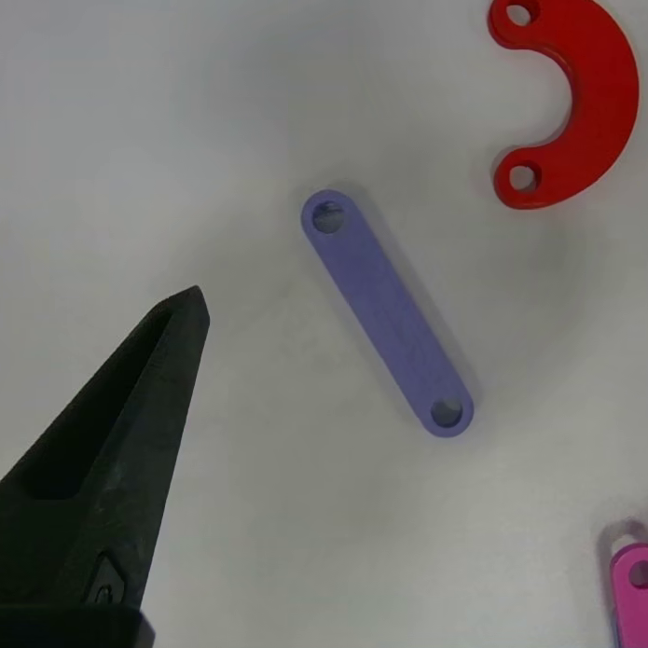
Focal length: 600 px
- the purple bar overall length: 8.8 cm
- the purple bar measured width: 1.9 cm
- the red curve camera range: 18.8 cm
